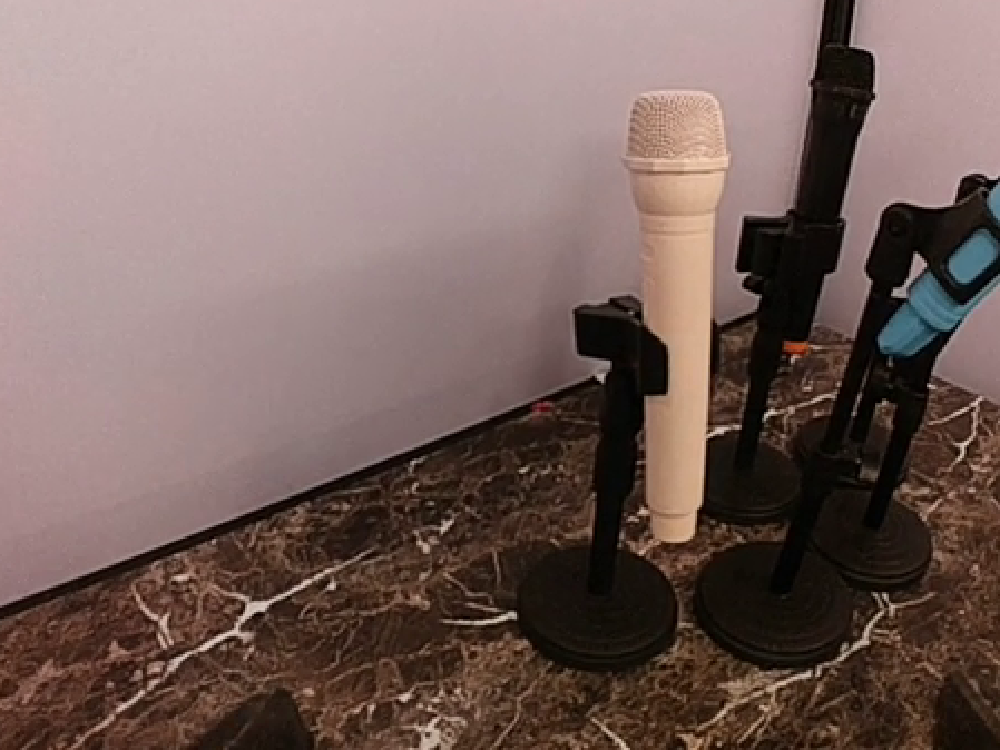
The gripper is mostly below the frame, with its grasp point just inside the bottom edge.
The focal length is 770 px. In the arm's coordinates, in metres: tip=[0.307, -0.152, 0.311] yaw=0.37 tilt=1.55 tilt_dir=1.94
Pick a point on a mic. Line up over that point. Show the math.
Mic: at (678, 159)
Going straight down, the gripper lands: below the picture
Offset right in the picture ≈ 0.027 m
Offset up in the picture ≈ 0.266 m
Picture right, in the arm's axes = (cos(yaw), sin(yaw)) = (cos(0.37), sin(0.37)) = (0.932, 0.362)
Picture up, in the arm's axes = (-sin(yaw), cos(yaw)) = (-0.362, 0.932)
Move = offset right × picture right + offset up × picture up = 0.027 × (0.932, 0.362) + 0.266 × (-0.362, 0.932) = (-0.071, 0.258) m
Goal = tip + move = (0.307, -0.152) + (-0.071, 0.258) = (0.236, 0.106) m
Length of the move = √((-0.071)² + 0.258²) = 0.268 m
Lined up to begin with (within 0.02 m)? 0.268 ≥ 0.02, so no
